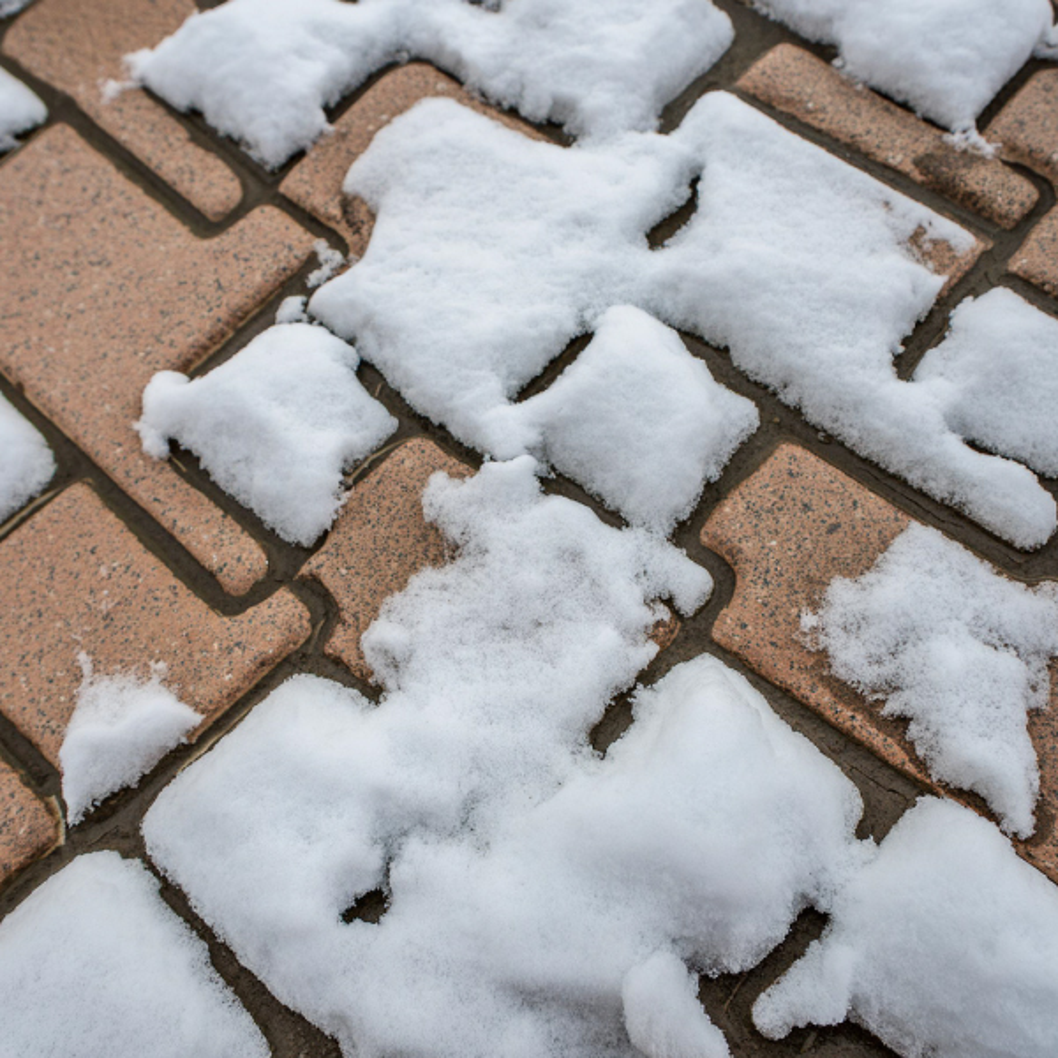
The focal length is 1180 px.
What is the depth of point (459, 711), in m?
0.53
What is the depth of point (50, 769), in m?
0.54
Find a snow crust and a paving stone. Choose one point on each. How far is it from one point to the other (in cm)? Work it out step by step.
Snow crust: at (274, 425), depth ≈ 57.7 cm
Paving stone: at (886, 133), depth ≈ 62.5 cm
Difference across the image ≈ 35.2 cm
Depth difference = 62.5 - 57.7 = 4.8 cm
Distance = √(difference across the image² + depth difference²) = √(35.2² + 4.8²) = 35.5 cm
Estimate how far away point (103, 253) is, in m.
0.63
